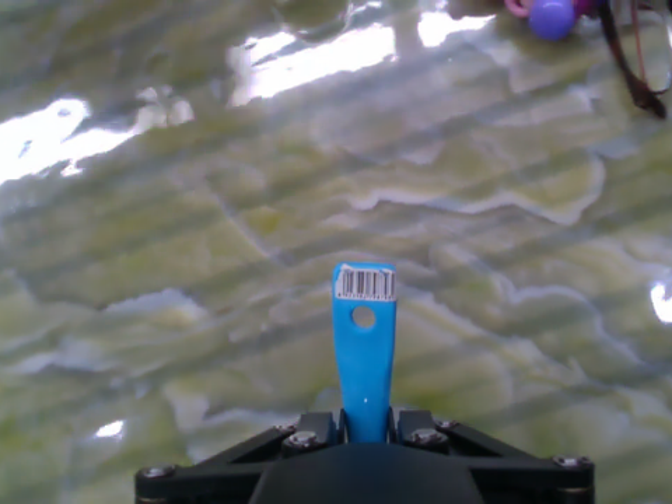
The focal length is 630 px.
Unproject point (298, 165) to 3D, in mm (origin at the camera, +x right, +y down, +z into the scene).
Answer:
(-21, -50, 366)

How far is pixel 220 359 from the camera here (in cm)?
36.4

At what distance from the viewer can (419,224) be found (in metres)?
0.35

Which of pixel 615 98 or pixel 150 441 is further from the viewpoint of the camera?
pixel 150 441

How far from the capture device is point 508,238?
0.34 meters

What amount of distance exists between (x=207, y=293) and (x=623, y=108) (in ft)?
0.83

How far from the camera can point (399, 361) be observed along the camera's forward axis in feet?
1.14

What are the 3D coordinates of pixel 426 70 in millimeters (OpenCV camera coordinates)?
(52, -104, 359)

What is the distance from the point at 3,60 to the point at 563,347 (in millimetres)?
372

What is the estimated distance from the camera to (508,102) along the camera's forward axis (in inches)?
13.76

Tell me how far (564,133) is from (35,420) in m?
0.34

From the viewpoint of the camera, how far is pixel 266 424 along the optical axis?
35.6cm

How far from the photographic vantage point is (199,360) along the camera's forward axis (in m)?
0.36

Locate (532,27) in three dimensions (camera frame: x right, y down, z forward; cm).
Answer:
(10.2, -11.7, 32.2)

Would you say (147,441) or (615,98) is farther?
(147,441)

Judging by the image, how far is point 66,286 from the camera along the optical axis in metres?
0.38

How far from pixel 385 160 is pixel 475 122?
0.06 metres

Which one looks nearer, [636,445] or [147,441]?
[636,445]

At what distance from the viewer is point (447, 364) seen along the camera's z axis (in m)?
0.34

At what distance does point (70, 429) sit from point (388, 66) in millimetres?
276
